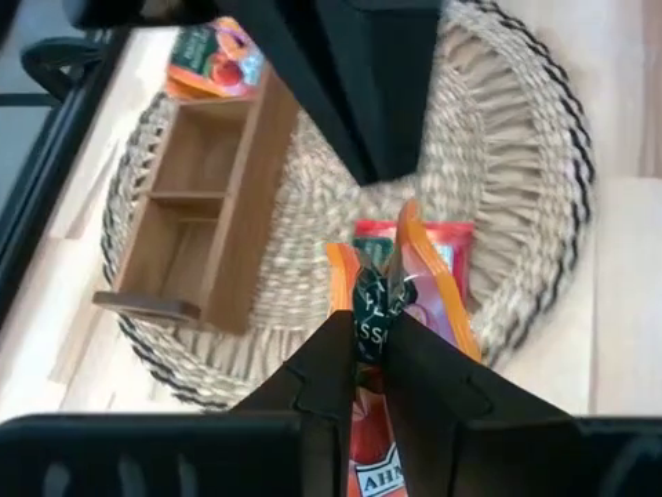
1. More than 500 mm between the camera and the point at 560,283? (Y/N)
N
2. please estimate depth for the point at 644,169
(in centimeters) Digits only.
27.1
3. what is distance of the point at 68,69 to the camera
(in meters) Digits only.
0.469
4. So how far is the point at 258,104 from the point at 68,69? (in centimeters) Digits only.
28.8
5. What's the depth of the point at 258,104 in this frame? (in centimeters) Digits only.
31.4
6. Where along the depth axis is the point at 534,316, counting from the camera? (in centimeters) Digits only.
25.4
